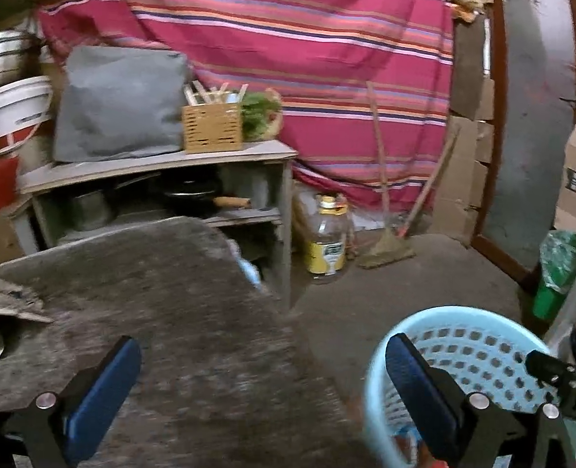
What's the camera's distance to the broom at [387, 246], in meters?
1.349

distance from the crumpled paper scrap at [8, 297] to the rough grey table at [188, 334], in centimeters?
23.0

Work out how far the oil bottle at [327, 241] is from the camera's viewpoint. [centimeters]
113.2

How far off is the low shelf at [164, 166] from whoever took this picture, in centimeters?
69.6

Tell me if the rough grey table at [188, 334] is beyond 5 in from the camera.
Yes

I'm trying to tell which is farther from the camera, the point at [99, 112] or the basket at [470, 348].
point at [99, 112]

